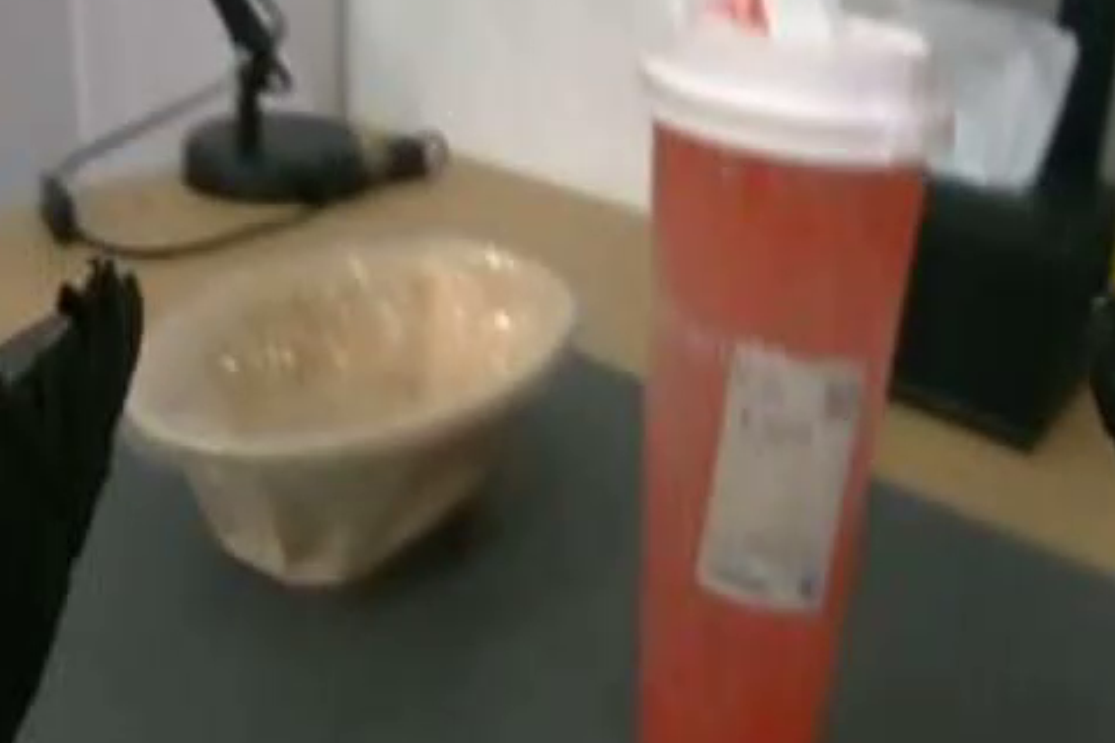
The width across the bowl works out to 13cm.
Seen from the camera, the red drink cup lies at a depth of 29cm.
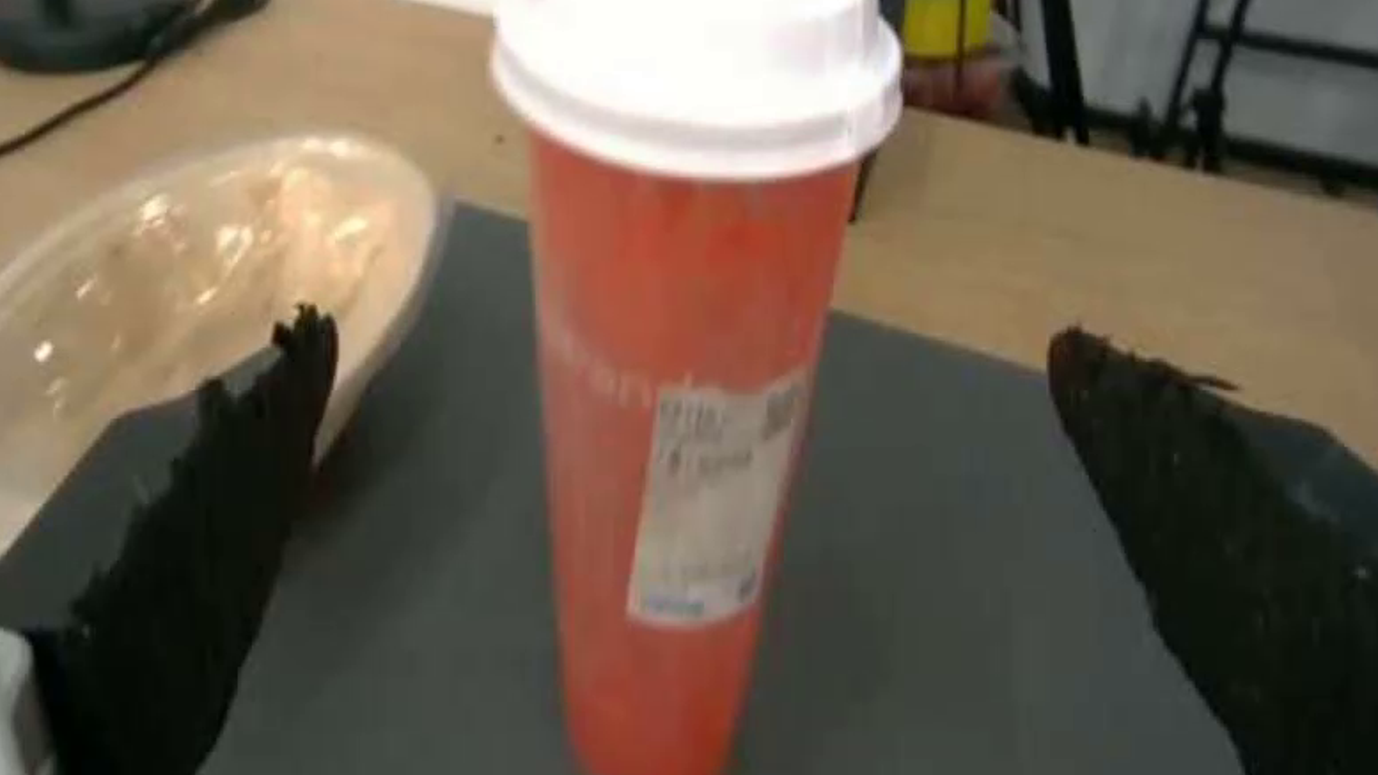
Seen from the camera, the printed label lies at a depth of 19cm.
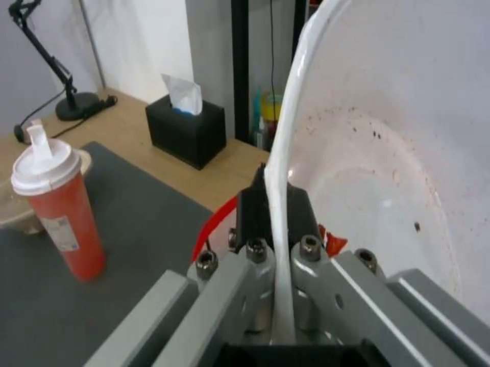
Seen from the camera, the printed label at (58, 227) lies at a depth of 40cm.
